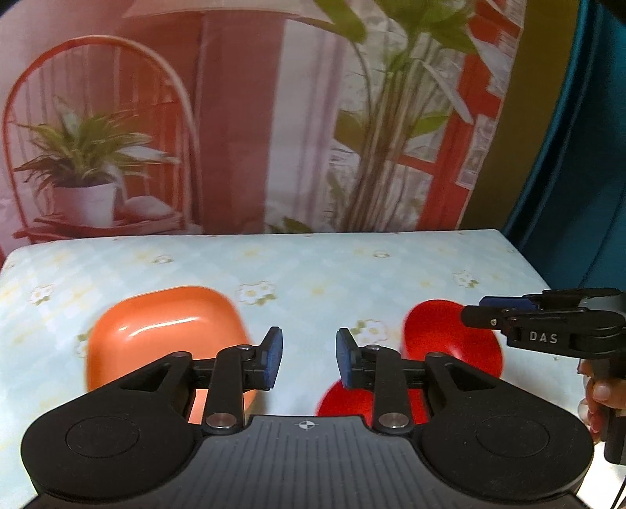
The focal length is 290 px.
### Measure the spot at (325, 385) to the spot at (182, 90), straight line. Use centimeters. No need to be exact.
41 centimeters

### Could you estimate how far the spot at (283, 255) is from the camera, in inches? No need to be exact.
16 inches

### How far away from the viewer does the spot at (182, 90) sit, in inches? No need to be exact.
13 inches

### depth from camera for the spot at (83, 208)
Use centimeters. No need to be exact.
40 centimeters

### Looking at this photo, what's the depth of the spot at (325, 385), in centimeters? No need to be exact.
26 centimeters

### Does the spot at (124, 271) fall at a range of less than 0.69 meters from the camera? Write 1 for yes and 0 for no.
1

